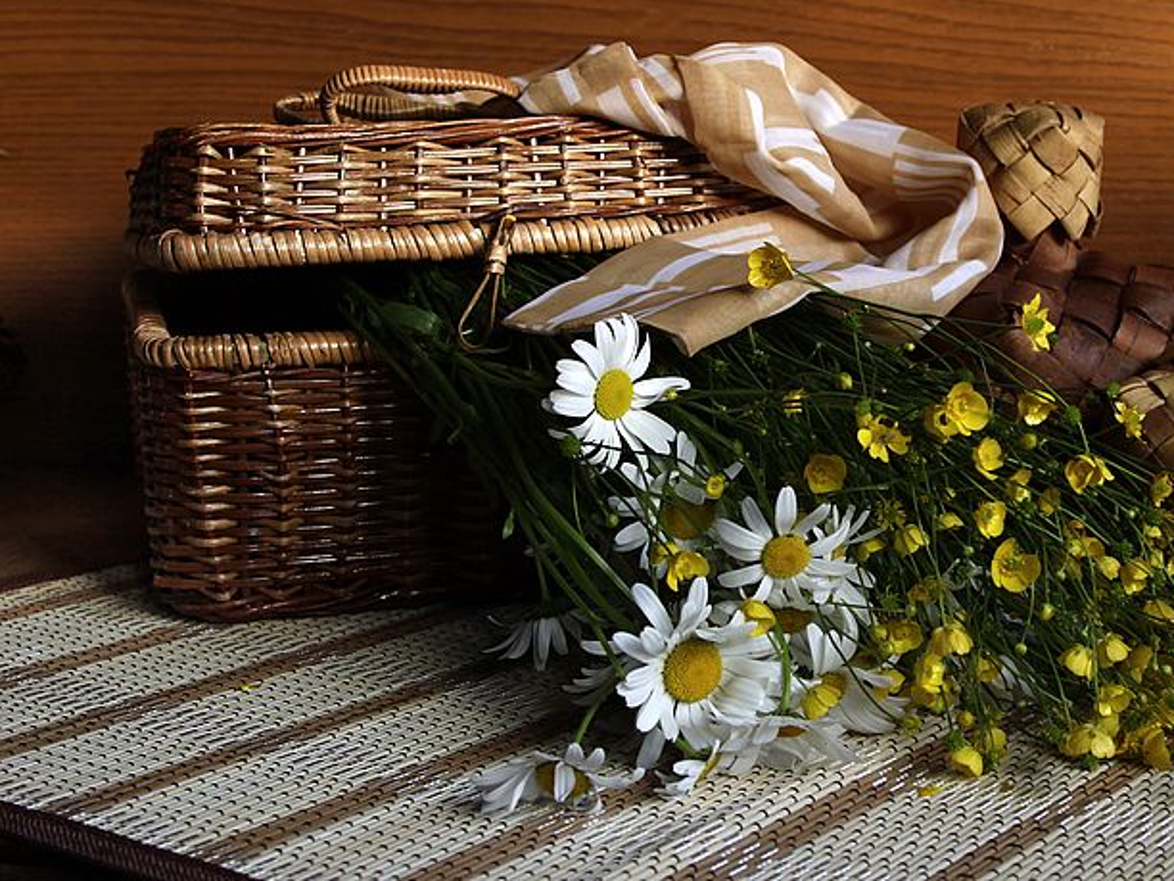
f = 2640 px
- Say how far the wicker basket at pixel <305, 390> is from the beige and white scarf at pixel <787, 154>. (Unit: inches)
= 8.7
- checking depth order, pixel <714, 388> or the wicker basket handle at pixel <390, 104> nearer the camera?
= pixel <714, 388>
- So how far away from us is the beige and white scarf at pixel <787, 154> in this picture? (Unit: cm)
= 110.8
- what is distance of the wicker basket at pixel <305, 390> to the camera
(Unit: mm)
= 1075
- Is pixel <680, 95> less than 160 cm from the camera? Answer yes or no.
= Yes.
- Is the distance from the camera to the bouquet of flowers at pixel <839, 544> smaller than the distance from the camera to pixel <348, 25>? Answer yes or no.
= Yes.
